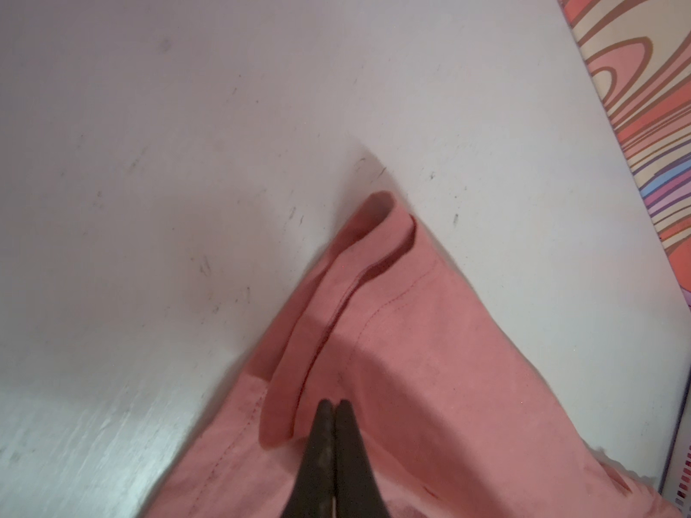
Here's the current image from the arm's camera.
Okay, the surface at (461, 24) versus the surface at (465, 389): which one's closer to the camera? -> surface at (461, 24)
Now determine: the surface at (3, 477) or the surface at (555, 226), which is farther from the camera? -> surface at (555, 226)
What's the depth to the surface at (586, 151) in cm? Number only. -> 24.3
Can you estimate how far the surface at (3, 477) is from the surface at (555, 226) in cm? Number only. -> 31.0
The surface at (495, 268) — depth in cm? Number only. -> 19.4
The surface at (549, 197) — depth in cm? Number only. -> 22.1
